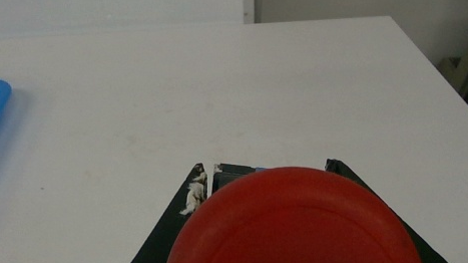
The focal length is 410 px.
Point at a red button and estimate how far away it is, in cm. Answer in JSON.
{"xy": [297, 249], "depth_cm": 6.3}
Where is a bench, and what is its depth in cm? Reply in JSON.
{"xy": [203, 107], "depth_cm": 52.9}
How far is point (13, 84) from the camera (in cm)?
55.2
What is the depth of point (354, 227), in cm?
6.1
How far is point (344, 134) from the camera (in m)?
0.50
